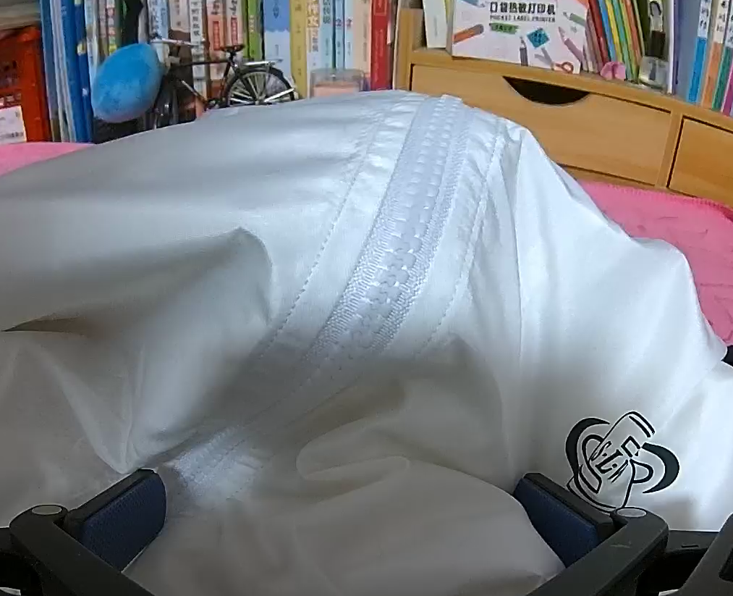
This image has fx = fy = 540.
(1) Which of the surface at (x=348, y=209) and the surface at (x=98, y=512) is the camera farther from? Answer in a sentence.
Solution: Of the surface at (x=348, y=209) and the surface at (x=98, y=512), the one with the larger depth is the surface at (x=348, y=209).
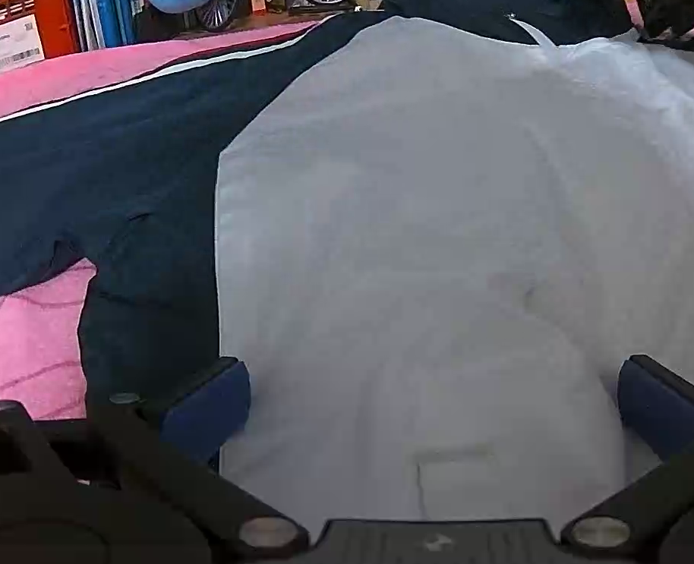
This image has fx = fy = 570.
(2) Which of the surface at (x=47, y=91) and the surface at (x=120, y=197) is the camera farther from? Answer in a sentence.
Solution: Of the surface at (x=47, y=91) and the surface at (x=120, y=197), the one with the larger depth is the surface at (x=47, y=91).
